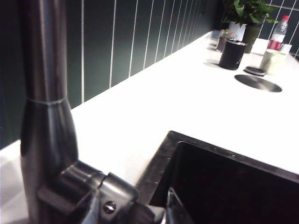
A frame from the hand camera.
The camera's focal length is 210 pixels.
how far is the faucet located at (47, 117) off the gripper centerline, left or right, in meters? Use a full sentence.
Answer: Measured left/right from the fingertips, the faucet located at (47, 117) sits 0.061 m left.
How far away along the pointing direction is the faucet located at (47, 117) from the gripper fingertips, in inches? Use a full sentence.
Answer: In the pointing direction, the distance still to close between the jaws and the faucet located at (47, 117) is 2.2 in.
